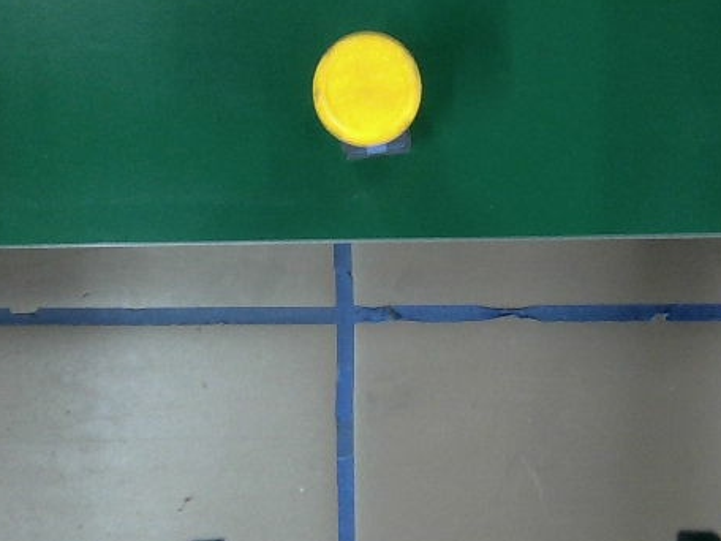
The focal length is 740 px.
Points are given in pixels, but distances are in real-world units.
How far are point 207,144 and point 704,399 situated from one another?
1.007 ft

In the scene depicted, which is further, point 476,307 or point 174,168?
point 476,307

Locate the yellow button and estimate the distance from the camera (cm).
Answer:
[366, 84], 29.7 cm

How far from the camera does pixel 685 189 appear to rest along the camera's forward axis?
330mm

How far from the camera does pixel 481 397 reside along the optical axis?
42.1 cm

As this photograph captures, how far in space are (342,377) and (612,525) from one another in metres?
0.183

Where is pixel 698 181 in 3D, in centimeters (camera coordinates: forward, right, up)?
(32.9, 15.3, 4.1)

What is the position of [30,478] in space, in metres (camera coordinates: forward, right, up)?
(0.441, -0.195, -0.123)

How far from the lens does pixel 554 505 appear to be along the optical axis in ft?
1.397

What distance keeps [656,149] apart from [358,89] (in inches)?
5.50

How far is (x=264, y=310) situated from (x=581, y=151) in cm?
19.5

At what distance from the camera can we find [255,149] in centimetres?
33.9

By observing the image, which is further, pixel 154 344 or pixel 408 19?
pixel 154 344

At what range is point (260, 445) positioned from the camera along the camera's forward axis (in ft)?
1.414

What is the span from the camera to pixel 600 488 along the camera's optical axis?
1.389 feet

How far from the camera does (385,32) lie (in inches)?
13.05

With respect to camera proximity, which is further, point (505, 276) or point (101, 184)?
point (505, 276)

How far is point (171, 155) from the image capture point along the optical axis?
1.121 feet
